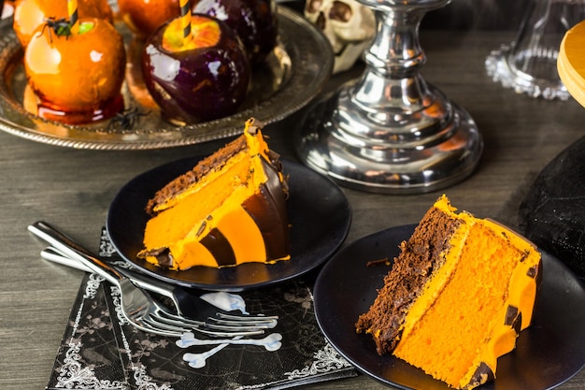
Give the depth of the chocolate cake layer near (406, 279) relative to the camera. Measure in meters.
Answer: 0.822 meters.
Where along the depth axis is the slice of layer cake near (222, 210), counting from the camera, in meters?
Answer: 0.859 meters.
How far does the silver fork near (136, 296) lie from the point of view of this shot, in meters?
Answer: 0.853 meters.
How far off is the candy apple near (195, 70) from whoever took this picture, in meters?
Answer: 0.983 meters.
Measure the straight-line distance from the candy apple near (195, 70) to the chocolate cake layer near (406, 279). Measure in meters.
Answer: 0.266 meters.
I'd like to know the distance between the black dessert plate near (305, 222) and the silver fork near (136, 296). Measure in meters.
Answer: 0.144 meters.
